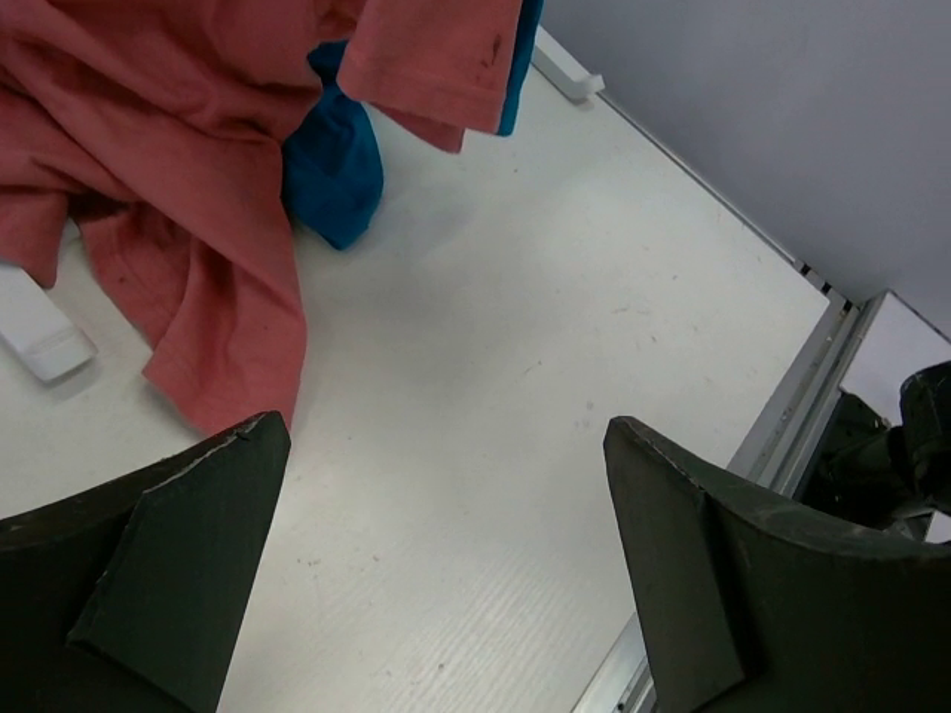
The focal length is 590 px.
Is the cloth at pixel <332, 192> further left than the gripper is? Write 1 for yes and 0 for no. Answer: 1
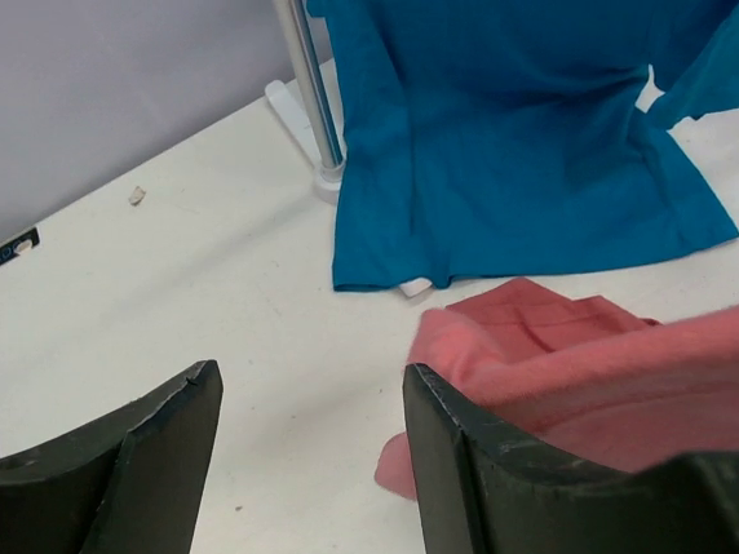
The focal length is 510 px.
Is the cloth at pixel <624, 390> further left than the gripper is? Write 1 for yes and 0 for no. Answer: 0
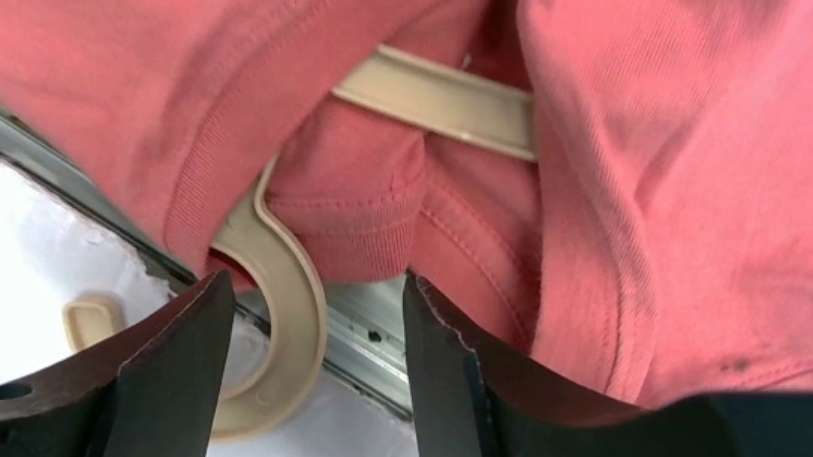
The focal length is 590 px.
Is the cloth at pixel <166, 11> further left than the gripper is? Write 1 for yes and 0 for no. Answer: 1
